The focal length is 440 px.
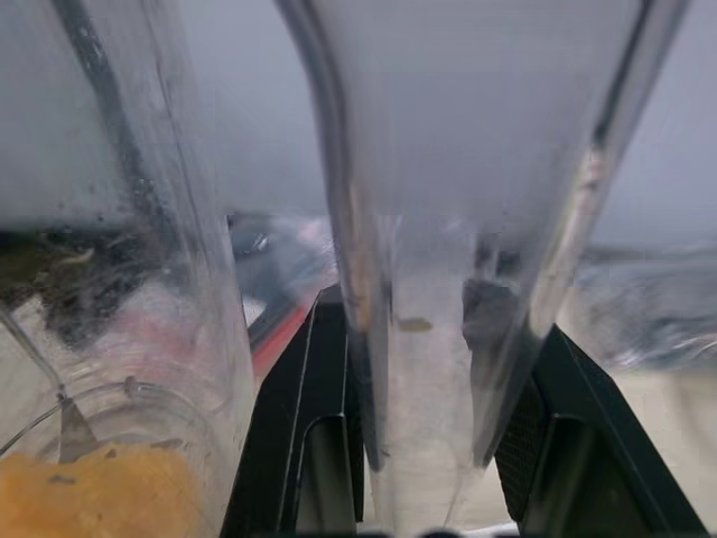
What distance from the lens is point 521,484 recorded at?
0.229ft

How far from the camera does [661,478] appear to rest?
0.059 m

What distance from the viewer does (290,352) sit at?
0.230 ft

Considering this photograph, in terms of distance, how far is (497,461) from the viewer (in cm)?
7.9

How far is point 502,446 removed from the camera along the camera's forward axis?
0.073m

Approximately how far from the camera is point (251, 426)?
0.060 m

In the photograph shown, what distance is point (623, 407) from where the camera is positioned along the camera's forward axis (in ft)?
0.217

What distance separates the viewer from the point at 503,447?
0.072 meters
